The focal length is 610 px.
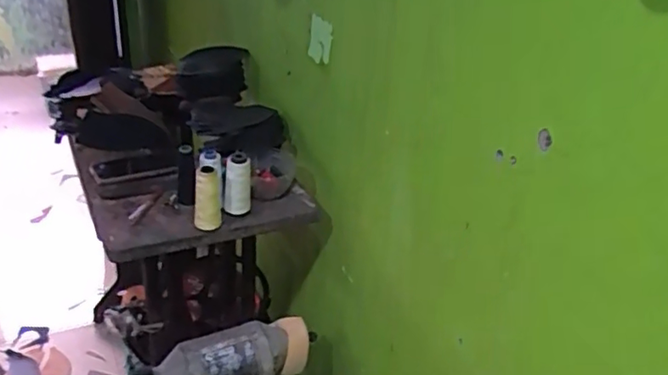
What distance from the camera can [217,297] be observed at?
153.2 centimetres

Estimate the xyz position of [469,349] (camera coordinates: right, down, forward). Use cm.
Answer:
(18.9, 22.6, 84.8)

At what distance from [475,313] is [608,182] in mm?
289

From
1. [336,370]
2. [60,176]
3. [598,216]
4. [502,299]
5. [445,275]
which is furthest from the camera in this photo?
[60,176]

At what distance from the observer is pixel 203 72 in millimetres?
1476

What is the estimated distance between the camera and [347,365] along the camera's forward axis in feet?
4.087

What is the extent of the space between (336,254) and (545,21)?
590 millimetres

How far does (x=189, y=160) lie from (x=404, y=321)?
50.7 centimetres

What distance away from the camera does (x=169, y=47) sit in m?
2.428

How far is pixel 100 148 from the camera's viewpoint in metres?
1.241

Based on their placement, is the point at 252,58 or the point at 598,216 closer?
the point at 598,216

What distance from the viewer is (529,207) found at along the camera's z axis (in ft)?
2.303

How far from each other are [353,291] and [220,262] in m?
0.445

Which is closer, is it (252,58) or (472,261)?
(472,261)

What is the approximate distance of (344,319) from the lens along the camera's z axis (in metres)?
1.220

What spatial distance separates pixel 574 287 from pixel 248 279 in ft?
3.189

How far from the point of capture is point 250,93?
1501 millimetres

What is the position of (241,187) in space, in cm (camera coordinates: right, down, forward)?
(-16.5, 0.1, 108.9)

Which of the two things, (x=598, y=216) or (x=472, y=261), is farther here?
(x=472, y=261)

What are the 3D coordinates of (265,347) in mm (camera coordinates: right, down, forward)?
(-127, 296, 1123)

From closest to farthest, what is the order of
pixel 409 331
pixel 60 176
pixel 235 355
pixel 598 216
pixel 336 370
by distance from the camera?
pixel 598 216 < pixel 409 331 < pixel 235 355 < pixel 336 370 < pixel 60 176

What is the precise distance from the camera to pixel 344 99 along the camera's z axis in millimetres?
1142

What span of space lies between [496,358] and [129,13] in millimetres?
2473
